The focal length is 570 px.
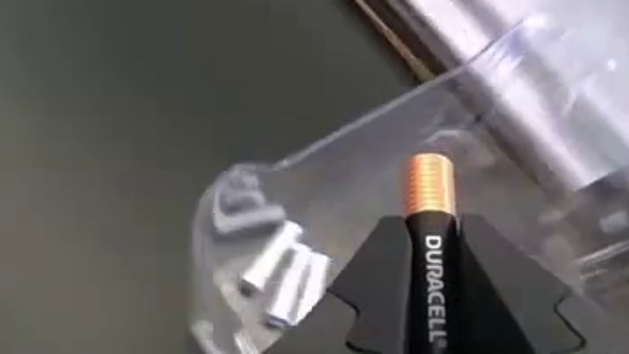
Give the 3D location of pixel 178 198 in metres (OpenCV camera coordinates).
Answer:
(-0.071, 0.011, 0.314)

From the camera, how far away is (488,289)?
0.076 m

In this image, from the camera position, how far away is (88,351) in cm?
27.0

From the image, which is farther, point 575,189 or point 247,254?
point 575,189

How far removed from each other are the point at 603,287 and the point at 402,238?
330mm

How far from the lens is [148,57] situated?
346 millimetres

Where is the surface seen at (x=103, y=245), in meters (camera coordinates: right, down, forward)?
(-0.101, 0.033, 0.291)

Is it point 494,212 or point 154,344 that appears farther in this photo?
point 494,212

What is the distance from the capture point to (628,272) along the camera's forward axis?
1.178 ft

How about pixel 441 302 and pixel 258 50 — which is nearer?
pixel 441 302

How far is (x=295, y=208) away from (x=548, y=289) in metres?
0.265

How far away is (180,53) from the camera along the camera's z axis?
0.355m

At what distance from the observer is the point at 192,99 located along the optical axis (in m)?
0.344

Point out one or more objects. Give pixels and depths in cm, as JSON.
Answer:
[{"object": "black-and-copper duracell battery", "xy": [425, 265], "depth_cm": 8.9}]

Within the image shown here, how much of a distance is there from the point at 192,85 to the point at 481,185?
0.198 meters

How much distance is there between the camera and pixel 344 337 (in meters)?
0.062

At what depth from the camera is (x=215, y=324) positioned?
0.287m
